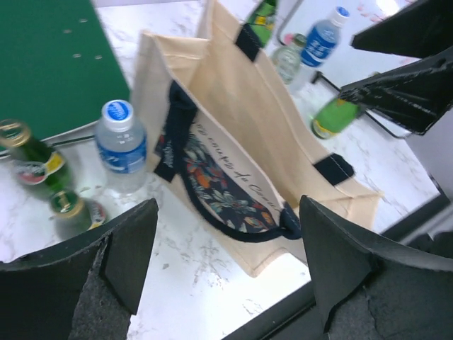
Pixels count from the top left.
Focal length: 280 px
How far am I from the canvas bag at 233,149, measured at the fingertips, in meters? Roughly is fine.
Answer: About 0.15 meters.
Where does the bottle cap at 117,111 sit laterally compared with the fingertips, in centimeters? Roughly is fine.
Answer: Left: 12 centimeters.
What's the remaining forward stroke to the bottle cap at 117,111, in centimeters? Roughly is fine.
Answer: About 16 centimeters.
